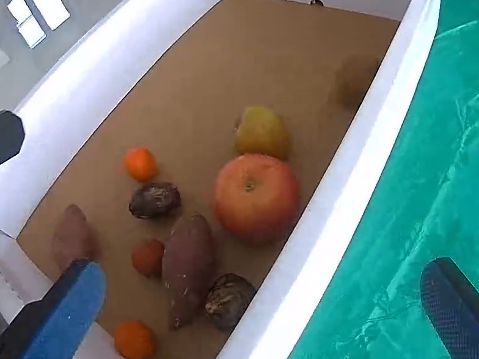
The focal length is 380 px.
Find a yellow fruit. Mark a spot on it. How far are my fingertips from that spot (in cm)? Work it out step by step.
Where the fingertips would meet: pixel (263, 256), depth ≈ 12.9 cm
Yellow fruit: pixel (262, 133), depth ≈ 31.4 cm
Forward = object depth - fingertip depth = 31.4 - 12.9 = 18.5 cm
Right of the fingertips ≈ 0.0 cm
Down from the fingertips ≈ -5.3 cm
Total distance = √(forward² + right² + down²) = √(18.5² + 0.0² + (-5.3)²) = 19.2 cm
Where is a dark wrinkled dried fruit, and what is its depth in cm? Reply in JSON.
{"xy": [154, 199], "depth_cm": 30.4}
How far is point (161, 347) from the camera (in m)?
0.253
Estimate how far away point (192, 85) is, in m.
0.417
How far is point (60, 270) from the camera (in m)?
0.286
